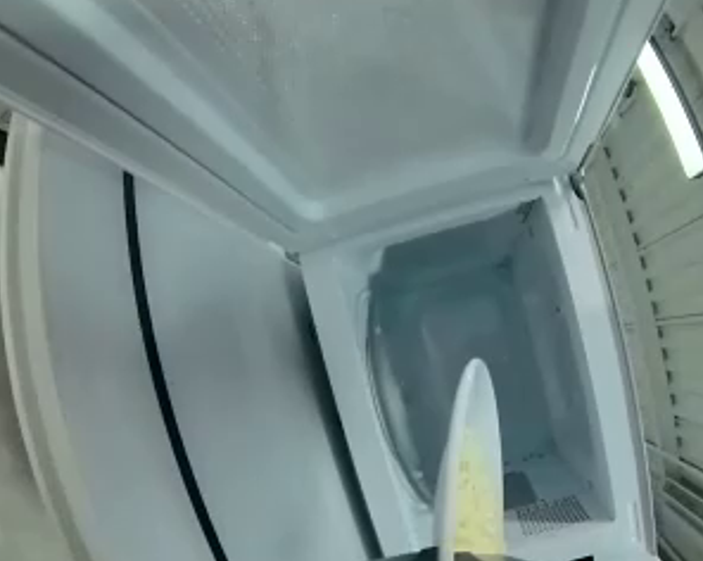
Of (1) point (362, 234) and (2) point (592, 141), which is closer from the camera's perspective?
(2) point (592, 141)

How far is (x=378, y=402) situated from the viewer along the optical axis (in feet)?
0.936

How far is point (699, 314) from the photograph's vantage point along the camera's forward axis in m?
1.923

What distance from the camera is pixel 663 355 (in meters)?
2.467

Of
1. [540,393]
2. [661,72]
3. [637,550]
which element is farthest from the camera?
[661,72]

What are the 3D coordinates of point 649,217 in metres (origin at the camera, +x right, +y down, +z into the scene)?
(2.457, -0.693, 2.466)

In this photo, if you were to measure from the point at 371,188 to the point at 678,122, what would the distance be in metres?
2.379

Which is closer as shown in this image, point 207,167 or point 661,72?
point 207,167

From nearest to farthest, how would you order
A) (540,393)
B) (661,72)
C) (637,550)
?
(637,550) → (540,393) → (661,72)

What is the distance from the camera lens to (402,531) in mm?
245

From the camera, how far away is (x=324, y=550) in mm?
213

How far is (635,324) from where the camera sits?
2.680 meters

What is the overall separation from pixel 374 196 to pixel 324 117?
82 mm

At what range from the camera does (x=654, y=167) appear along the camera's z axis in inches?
89.48

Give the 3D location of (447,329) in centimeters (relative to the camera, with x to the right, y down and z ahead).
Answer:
(13.7, 6.7, 50.1)

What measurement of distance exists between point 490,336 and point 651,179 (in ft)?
9.934

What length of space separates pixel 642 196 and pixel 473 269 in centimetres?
315.2

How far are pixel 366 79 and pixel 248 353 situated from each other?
0.554 ft

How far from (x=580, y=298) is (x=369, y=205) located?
0.169 metres

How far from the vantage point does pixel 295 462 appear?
23.3 centimetres

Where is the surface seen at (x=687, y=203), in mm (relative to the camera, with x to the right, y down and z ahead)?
(2319, -724, 1935)

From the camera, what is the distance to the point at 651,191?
2.371 m

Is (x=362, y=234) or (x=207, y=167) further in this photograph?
(x=362, y=234)
